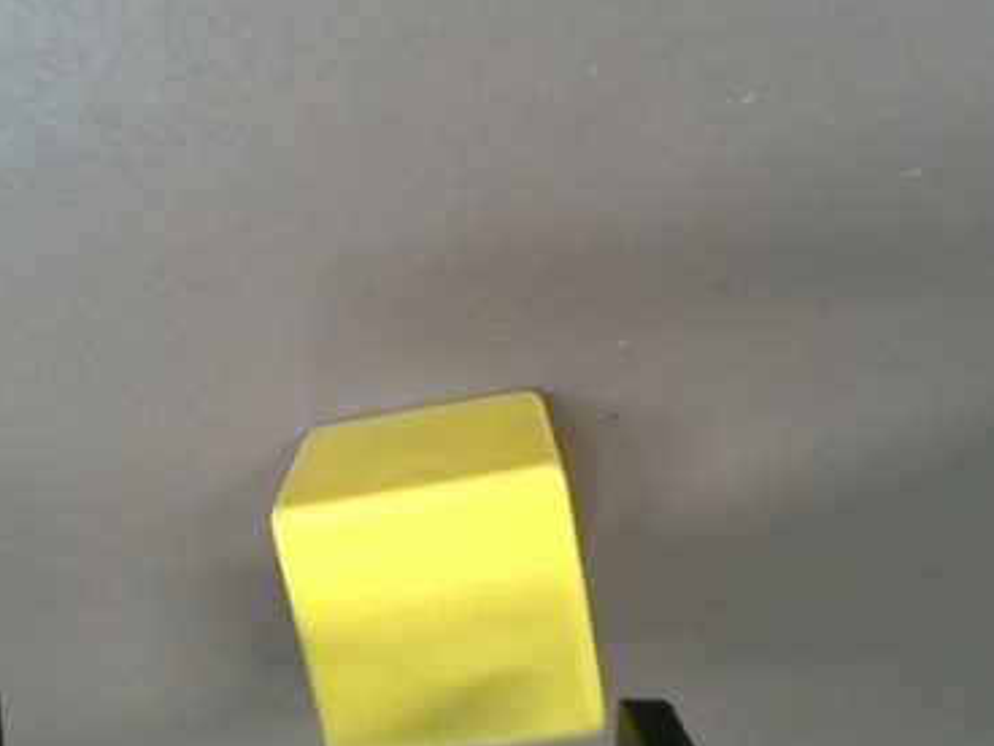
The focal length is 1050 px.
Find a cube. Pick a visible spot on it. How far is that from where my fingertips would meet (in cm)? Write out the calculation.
Where the fingertips would meet: pixel (318, 725), depth ≈ 16.4 cm
Cube: pixel (438, 582), depth ≈ 17.3 cm
Forward = object depth - fingertip depth = 17.3 - 16.4 = 0.9 cm
Right of the fingertips ≈ 1.9 cm
Down from the fingertips ≈ -2.1 cm
Distance = sqrt(forward^2 + right^2 + down^2) = sqrt(0.9^2 + 1.9^2 + (-2.1)^2) = 3.0 cm
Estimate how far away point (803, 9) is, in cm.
19.5
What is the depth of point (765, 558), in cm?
21.9
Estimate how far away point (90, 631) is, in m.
0.23
